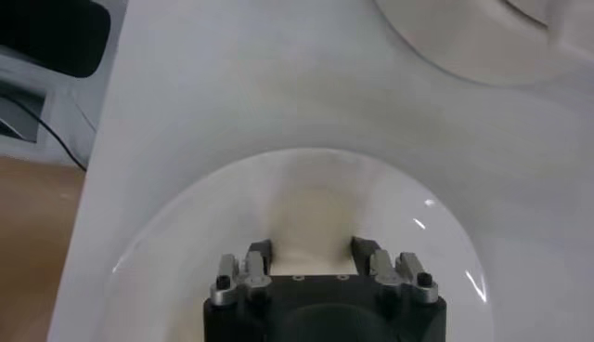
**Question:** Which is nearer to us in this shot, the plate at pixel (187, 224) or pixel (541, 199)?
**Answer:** The plate at pixel (187, 224)

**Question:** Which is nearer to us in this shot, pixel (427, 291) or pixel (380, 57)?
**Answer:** Pixel (427, 291)

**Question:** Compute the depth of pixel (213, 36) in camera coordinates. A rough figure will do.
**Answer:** 24 cm

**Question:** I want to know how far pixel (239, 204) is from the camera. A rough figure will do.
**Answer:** 23 cm

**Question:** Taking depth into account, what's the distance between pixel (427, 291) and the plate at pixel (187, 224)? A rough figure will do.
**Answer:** 16 cm

